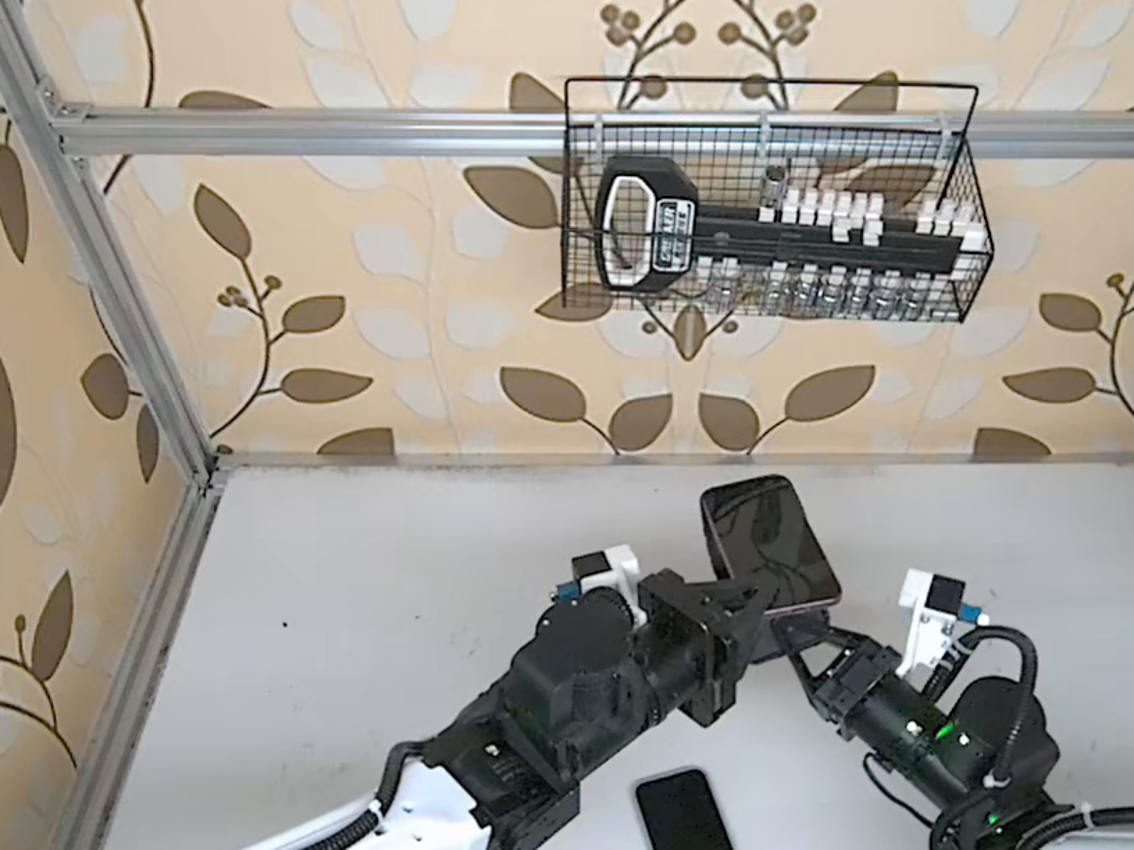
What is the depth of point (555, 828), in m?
0.616
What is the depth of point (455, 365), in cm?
115.6
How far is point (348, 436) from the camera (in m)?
1.238
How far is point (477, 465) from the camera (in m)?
1.227
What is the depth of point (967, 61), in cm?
89.5
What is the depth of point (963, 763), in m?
0.685
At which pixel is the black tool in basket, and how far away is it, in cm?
(652, 232), 85.3 cm
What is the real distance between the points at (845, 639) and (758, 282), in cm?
31.7
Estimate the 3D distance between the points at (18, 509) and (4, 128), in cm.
33.7
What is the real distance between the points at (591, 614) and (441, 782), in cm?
12.7
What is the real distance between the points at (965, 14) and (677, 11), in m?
0.245
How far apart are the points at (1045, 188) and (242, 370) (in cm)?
87.4
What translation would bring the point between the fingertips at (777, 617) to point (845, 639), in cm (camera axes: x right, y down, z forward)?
4.7, 1.5, -3.9
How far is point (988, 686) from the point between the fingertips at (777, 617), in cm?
19.1
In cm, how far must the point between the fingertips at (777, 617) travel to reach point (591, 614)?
28.1
